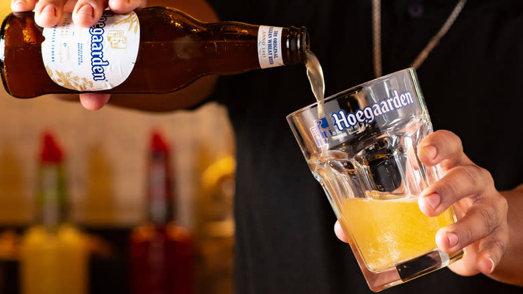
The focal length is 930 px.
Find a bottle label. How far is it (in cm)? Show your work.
Pixel: (92, 52)
Edge pixels: (43, 64), (139, 39)
Size in pixels = sqrt((139 - 43)^2 + (64 - 39)^2) = 99 px
Actual size: about 6.9 cm
Distance = focal length * actual size / size in pixels = 930 * 6.9 / 99 = 64.8 cm
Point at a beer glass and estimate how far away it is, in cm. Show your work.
Pixel: (377, 175)
Edge pixels: (351, 88), (408, 280)
Size in pixels = sqrt((408 - 351)^2 + (280 - 88)^2) = 200 px
Actual size: about 13.7 cm
Distance = focal length * actual size / size in pixels = 930 * 13.7 / 200 = 63.7 cm
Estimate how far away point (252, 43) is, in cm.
69.1
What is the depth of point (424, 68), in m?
0.850
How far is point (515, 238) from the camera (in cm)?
70.6
